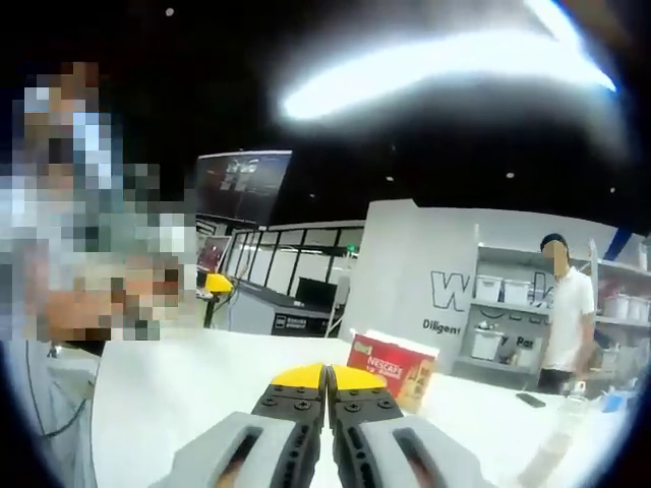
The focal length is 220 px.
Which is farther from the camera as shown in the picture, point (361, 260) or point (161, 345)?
point (361, 260)

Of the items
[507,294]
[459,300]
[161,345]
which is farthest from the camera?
[459,300]

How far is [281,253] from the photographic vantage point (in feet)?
17.99

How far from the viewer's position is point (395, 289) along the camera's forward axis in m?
2.71

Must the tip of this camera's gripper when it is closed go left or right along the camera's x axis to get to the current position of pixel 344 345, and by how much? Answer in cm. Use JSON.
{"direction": "right", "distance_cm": 9.0}

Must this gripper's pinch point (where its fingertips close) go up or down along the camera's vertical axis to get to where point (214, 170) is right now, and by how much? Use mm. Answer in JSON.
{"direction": "up", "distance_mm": 502}

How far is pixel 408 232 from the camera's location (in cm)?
281.4

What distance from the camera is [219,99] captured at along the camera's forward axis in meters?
1.69

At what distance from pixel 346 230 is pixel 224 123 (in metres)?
3.06

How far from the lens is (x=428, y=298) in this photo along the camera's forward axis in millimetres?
2531

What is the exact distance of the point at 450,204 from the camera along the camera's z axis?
8.596ft

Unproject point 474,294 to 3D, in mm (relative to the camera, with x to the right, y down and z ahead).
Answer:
(1424, 300, 1701)

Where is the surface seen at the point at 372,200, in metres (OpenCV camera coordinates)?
(0.749, -1.008, 3.321)

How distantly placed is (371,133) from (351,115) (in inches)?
12.43

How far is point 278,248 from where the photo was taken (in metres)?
5.62

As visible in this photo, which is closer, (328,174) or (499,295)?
(499,295)

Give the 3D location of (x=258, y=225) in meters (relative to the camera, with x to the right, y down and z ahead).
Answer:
(-0.249, -0.140, 0.760)

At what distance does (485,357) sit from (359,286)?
194.0cm

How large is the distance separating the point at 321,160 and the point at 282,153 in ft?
6.86

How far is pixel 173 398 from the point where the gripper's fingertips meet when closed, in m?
0.36

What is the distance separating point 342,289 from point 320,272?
1763 mm

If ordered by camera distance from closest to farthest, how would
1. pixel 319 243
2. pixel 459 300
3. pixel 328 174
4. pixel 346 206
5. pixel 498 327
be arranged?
pixel 498 327 < pixel 459 300 < pixel 328 174 < pixel 346 206 < pixel 319 243

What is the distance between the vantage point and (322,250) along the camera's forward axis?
4613mm

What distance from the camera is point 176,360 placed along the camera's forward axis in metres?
0.39

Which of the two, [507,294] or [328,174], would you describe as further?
[328,174]

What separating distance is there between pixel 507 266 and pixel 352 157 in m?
2.36

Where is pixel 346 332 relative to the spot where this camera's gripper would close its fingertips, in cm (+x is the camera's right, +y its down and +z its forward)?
(27.2, 94.0, 282.0)
